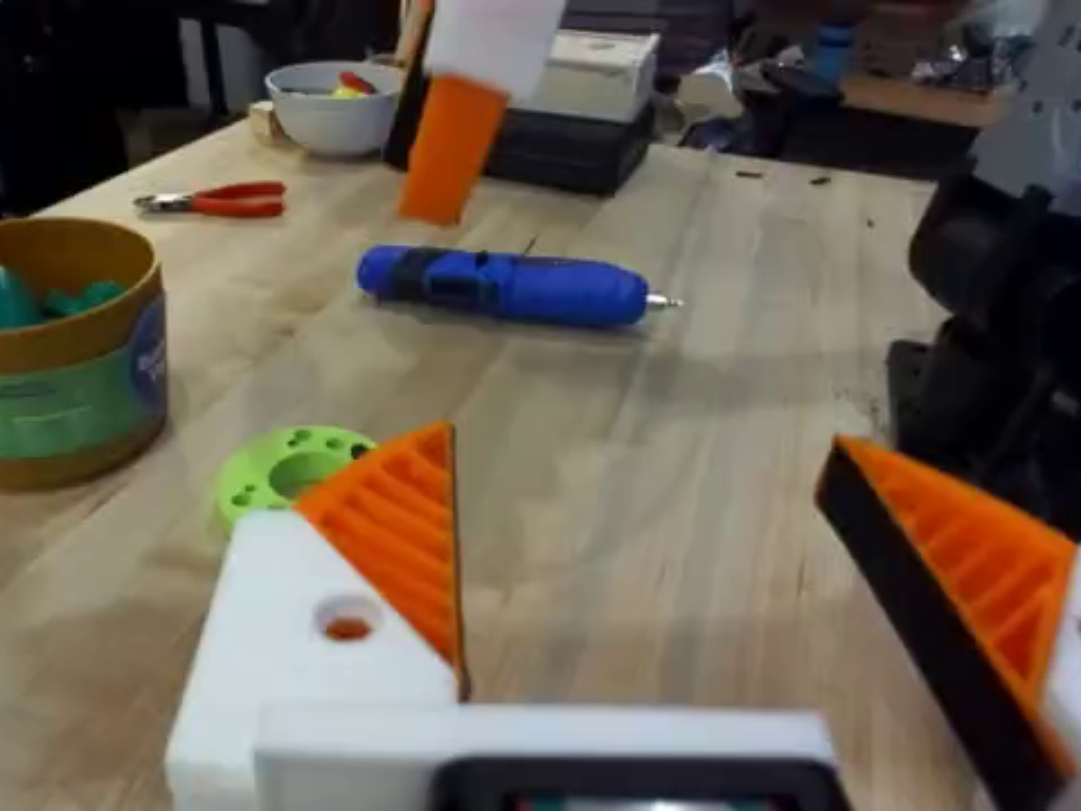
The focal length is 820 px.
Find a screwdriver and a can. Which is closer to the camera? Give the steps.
Screwdriver: pixel (498, 284), depth ≈ 56.4 cm
Can: pixel (19, 350), depth ≈ 36.8 cm
Compare the depths: 36.8 < 56.4
Closer to the camera: can
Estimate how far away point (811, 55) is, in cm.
168.8
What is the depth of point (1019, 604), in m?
0.161
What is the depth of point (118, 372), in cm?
40.6
